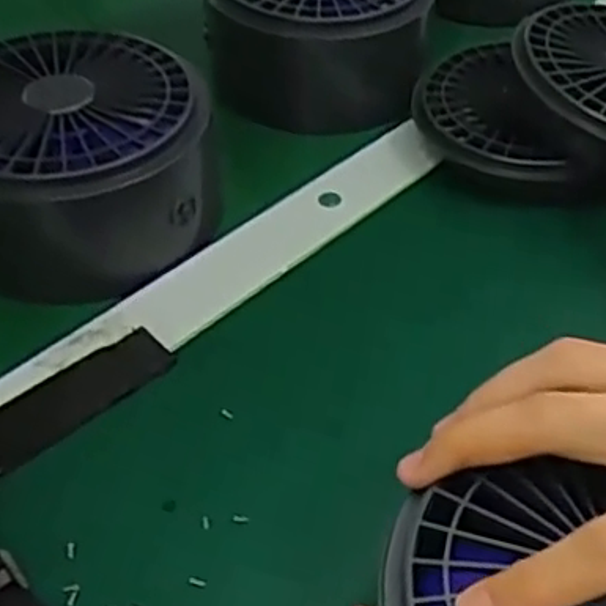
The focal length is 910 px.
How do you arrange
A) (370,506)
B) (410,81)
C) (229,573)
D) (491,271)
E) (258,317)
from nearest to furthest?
1. (229,573)
2. (370,506)
3. (258,317)
4. (491,271)
5. (410,81)

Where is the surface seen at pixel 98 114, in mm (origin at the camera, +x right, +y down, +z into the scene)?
(-92, -86, 434)

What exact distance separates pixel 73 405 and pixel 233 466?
2.74 inches

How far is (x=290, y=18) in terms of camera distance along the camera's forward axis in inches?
19.42

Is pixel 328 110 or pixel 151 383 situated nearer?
pixel 151 383

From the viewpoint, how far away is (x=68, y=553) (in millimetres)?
348

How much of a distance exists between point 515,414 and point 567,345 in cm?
3.0

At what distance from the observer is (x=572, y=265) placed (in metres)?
0.466

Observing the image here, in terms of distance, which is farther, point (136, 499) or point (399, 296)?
point (399, 296)

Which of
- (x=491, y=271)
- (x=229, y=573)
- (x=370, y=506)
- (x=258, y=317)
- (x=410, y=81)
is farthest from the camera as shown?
(x=410, y=81)

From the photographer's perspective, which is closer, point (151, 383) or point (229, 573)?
point (229, 573)

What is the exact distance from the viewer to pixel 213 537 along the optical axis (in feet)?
1.163

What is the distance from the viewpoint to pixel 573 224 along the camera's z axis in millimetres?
471

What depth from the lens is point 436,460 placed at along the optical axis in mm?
280

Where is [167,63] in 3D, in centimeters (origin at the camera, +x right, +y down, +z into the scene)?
(-6.5, -11.6, 45.7)

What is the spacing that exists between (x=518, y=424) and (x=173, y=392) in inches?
6.99

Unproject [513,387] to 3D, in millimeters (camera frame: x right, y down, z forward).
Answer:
(66, 27, 281)

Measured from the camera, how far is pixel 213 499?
1.201 feet

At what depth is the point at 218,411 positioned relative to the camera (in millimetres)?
395

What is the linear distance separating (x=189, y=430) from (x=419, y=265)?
15.8 centimetres

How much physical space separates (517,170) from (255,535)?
0.236m

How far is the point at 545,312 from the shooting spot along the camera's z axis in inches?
18.38

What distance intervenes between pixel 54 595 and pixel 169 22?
65.9 centimetres
